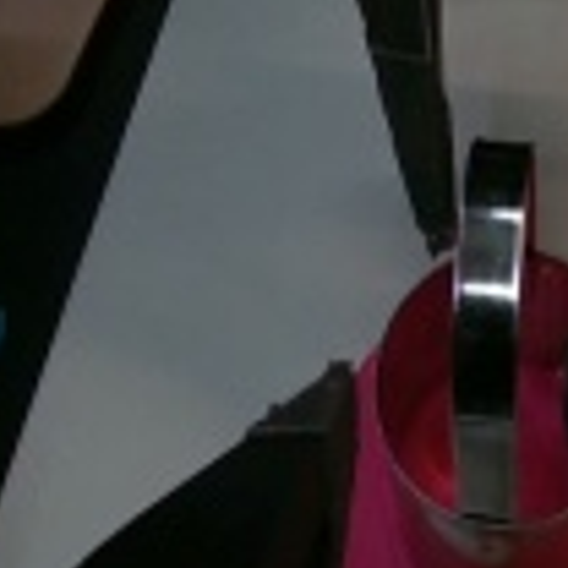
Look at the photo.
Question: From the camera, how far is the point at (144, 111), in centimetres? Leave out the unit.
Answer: 30.2

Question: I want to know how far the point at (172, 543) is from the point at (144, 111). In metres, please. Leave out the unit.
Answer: 0.223

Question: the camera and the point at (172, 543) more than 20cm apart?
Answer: no

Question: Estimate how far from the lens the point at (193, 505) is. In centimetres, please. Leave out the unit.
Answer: 9.9

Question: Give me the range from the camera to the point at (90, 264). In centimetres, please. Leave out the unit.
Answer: 27.3

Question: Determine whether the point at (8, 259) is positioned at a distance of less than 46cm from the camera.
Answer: yes

